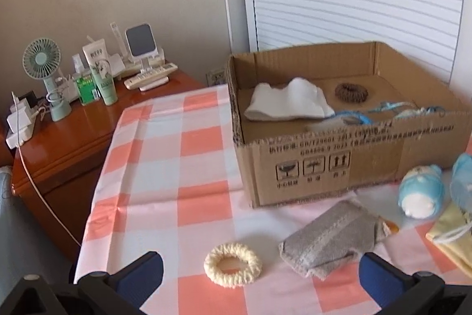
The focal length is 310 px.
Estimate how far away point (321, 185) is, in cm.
28.7
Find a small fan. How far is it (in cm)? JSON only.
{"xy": [42, 55], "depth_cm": 54.4}
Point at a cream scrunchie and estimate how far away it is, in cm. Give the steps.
Pixel: (222, 252)
Edge pixels: (206, 273), (257, 256)
Apparent span = √((257 - 206)² + (273 - 256)²) = 54 px
Actual span ≈ 4.4 cm
Depth = focal length × actual span / apparent span = 310 × 4.4 / 54 = 25.3 cm
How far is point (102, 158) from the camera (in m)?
0.550
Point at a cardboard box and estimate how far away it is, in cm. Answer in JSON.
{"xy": [285, 163], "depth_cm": 26.1}
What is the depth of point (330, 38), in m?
0.718
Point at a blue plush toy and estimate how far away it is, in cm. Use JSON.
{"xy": [422, 187], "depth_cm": 24.4}
